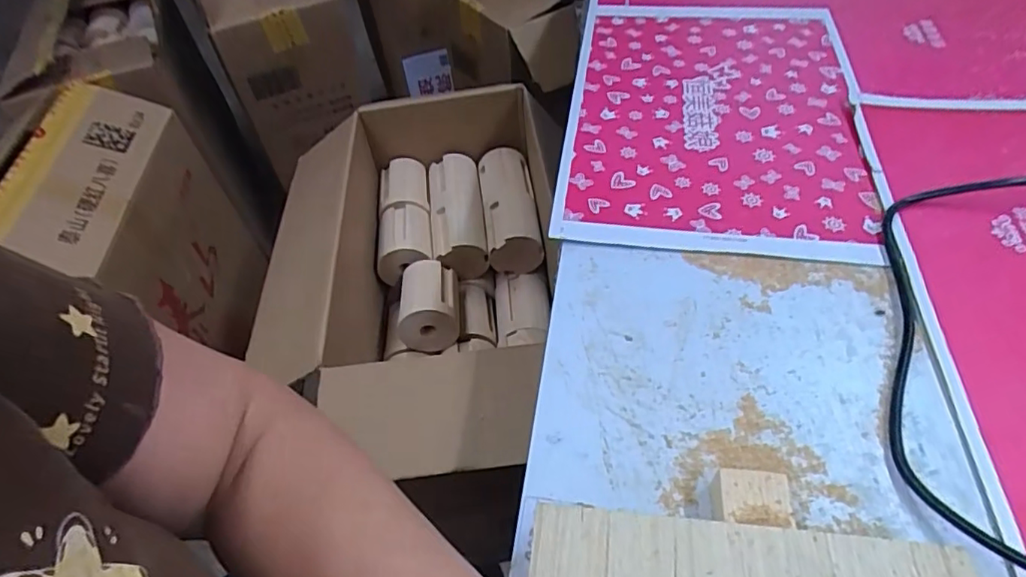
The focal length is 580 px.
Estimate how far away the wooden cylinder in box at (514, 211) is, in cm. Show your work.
Opposite edges: (502, 147), (519, 275)
True span: about 19.5 cm
Span in the image = sqrt((519 - 502)^2 + (275 - 147)^2) = 129 px
Depth = focal length * true span / span in the image = 580 * 19.5 / 129 = 87.7 cm
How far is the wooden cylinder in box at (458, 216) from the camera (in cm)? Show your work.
Opposite edges: (450, 153), (463, 279)
True span: about 19.1 cm
Span in the image = sqrt((463 - 450)^2 + (279 - 153)^2) = 127 px
Depth = focal length * true span / span in the image = 580 * 19.1 / 127 = 87.2 cm
